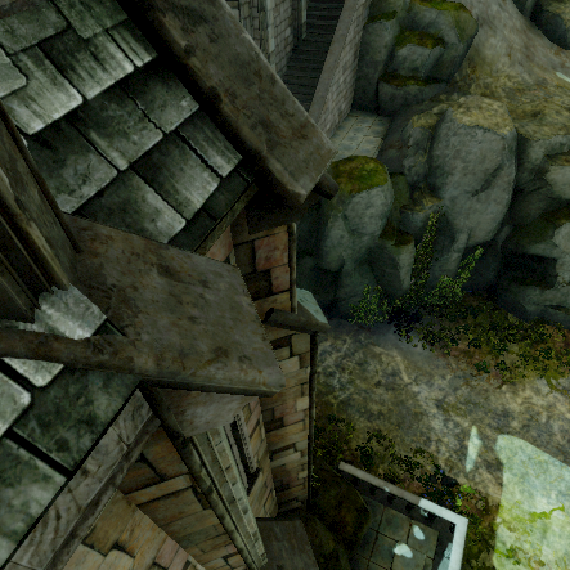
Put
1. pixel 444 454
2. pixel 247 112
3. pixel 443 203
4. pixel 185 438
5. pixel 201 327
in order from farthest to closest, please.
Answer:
1. pixel 443 203
2. pixel 444 454
3. pixel 247 112
4. pixel 185 438
5. pixel 201 327

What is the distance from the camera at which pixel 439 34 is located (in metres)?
18.2

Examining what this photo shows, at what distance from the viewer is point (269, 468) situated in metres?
8.59

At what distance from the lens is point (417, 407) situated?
16.5 metres

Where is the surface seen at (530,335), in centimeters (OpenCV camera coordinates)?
(1021, 212, 1812)

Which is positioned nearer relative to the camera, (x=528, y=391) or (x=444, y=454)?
(x=444, y=454)

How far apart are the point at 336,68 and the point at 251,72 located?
15148mm

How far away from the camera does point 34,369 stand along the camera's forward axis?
136cm

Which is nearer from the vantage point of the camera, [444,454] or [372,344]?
[444,454]

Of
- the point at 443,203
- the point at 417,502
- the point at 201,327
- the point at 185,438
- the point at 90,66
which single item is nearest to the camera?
the point at 201,327

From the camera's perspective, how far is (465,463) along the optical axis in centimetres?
1498

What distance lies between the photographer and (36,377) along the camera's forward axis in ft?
4.48

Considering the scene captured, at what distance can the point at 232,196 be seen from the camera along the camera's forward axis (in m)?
3.13

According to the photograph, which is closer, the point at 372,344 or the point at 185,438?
the point at 185,438

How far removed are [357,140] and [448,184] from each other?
4.50m

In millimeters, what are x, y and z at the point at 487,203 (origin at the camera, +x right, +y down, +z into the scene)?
(7548, -3050, 16237)

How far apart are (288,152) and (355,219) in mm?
12736

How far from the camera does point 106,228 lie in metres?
2.08

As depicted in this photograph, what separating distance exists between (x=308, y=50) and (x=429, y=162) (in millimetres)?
6998

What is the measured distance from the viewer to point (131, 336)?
1.66 m

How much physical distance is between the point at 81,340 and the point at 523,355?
1937 centimetres

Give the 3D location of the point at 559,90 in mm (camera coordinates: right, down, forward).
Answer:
(11722, -8369, 18857)

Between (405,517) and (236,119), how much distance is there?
13.3 metres
